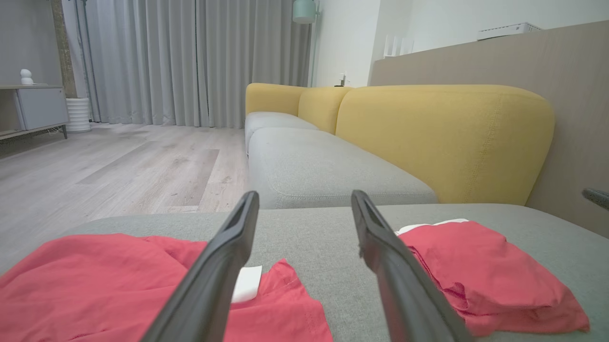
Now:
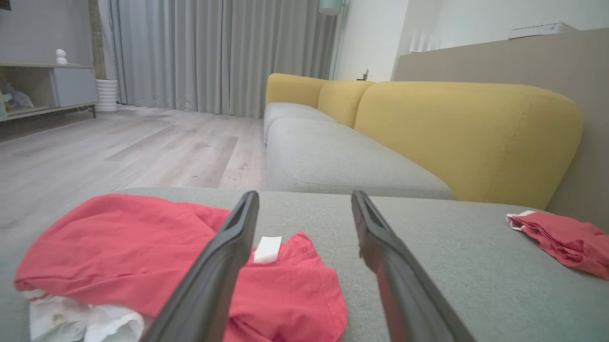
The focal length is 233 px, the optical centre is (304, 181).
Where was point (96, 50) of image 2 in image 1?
[64, 68]
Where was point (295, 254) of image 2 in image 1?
[277, 286]
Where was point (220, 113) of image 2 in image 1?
[199, 125]
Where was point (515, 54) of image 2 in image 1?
[484, 55]
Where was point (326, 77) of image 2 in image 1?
[305, 84]
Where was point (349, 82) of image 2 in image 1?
[328, 89]
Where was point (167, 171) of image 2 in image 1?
[145, 191]
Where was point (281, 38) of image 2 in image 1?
[257, 48]
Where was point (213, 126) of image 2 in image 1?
[192, 139]
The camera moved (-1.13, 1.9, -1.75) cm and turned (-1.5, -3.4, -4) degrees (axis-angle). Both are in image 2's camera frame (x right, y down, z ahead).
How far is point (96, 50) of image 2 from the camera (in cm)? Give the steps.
Match in image 1: (64, 68)
Lens distortion: too large to triangulate
Depth ≈ 237.5 cm
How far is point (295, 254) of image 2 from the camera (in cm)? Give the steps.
Match in image 1: (277, 286)
Lens distortion: small
Corrected for the turn = (277, 286) rotated by (1.5, 3.4, 4) degrees = (284, 277)
Parallax in y = 277 - 254 = 23 px
Pixels from centre = 277 - 181 = 96 px
Depth = (focal length * move down - pixels from centre * move ahead) / parallax = (233 * 1.9 - 96 * (-1.75)) / 23 = (442.7 - (-168)) / 23 = 610.7 / 23 = 26.6 cm
